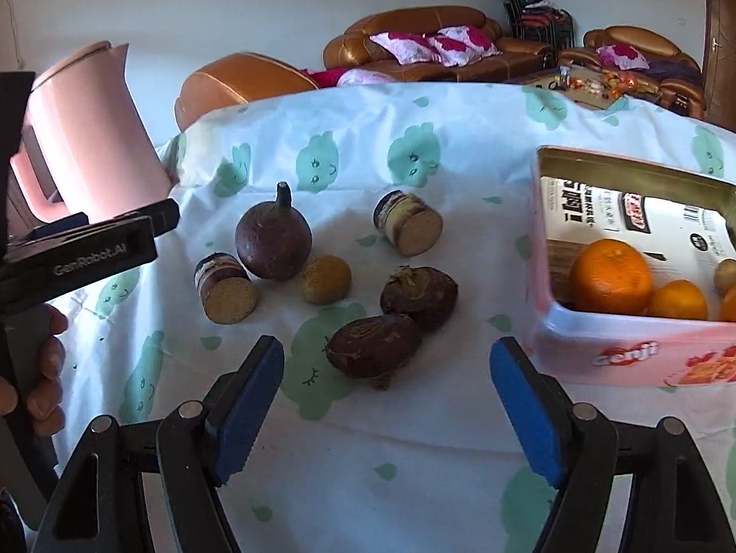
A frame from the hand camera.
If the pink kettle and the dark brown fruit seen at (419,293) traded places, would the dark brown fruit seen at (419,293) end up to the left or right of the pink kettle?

left

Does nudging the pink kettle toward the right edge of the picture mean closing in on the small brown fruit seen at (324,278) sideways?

yes

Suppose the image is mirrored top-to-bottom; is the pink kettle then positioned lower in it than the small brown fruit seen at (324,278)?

yes

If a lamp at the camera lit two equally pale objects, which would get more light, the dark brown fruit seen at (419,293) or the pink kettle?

the dark brown fruit

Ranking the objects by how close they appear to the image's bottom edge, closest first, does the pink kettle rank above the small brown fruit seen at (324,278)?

no

